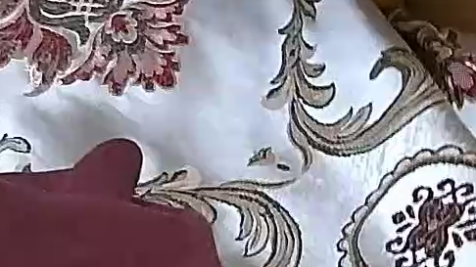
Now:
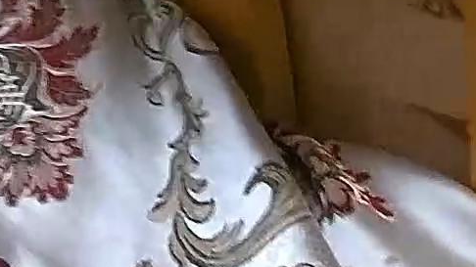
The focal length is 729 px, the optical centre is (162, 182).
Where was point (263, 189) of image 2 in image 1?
[392, 73]
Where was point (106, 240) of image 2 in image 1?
[220, 128]
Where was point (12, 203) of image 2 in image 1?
[117, 92]
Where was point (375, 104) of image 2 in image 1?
out of view
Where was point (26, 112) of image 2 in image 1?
out of view
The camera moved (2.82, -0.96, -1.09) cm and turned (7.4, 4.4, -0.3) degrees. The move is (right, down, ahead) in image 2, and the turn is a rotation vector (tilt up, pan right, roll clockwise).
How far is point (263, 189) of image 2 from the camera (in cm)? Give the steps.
Same point in image 1: (392, 73)
Lens distortion: too large to triangulate
Depth by eye ≈ 30.1 cm
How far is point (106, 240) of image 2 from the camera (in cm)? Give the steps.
Same point in image 1: (220, 128)
Lens distortion: small
Without the rotation = (220, 128) rotated by (-7.4, -4.4, 0.3) degrees = (164, 223)
Parallax in x = 164 − 106 = 58 px
Pixels from centre = 164 − 162 = 2 px
Depth = (focal length × move right − pixels from centre × move ahead) / parallax = (729 × 2.82 − 2 × (-1.09)) / 58 = (2055.78 − (-2.18)) / 58 = 2057.96 / 58 = 35.5 cm
